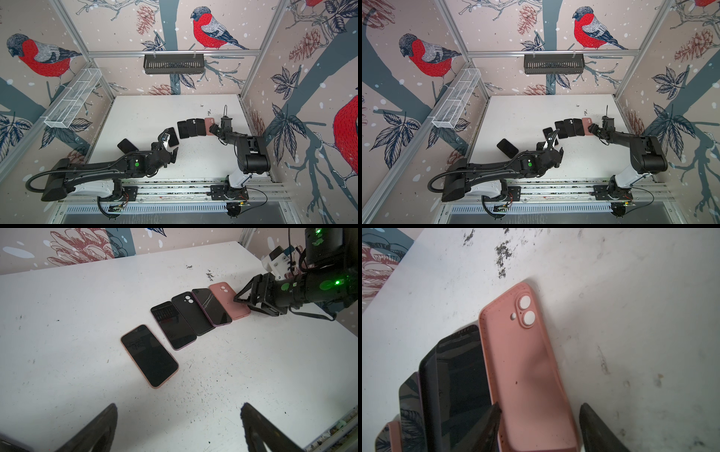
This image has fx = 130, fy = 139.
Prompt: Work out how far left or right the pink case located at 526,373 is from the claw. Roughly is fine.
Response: 12 mm to the left

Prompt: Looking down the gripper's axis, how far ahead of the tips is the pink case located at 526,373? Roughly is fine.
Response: 31 mm

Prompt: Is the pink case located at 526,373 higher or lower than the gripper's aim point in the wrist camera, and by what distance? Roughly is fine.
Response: 6 mm up

